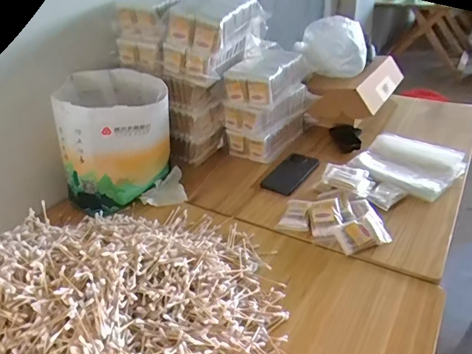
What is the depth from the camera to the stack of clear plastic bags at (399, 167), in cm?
95.6
